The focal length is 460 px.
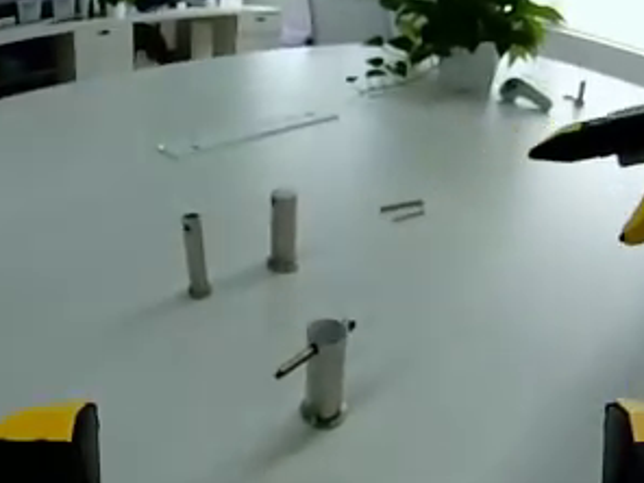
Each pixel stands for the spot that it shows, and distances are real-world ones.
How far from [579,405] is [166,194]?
16.65 inches

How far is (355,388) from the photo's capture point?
268mm

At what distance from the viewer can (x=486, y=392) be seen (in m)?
0.265

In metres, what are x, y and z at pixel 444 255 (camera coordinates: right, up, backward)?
(0.108, -0.013, -0.396)

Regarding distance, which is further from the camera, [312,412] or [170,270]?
[170,270]

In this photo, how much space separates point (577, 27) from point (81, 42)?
2.898 m

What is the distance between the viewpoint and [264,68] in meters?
1.058

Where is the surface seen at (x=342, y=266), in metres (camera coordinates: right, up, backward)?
(0.017, -0.020, -0.376)

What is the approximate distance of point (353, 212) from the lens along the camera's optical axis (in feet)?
1.500

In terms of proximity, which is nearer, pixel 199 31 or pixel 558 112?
pixel 558 112

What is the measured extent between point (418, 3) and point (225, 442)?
36.45 inches

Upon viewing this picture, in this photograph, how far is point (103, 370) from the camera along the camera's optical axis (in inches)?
10.32

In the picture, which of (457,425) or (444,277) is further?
(444,277)

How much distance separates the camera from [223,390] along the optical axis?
26.1 centimetres

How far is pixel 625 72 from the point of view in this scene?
76.16 inches

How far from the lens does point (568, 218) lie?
46.8 cm

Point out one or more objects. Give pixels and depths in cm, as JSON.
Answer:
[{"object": "potted plant", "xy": [468, 7], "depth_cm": 85.3}]

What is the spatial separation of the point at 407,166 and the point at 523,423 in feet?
1.254
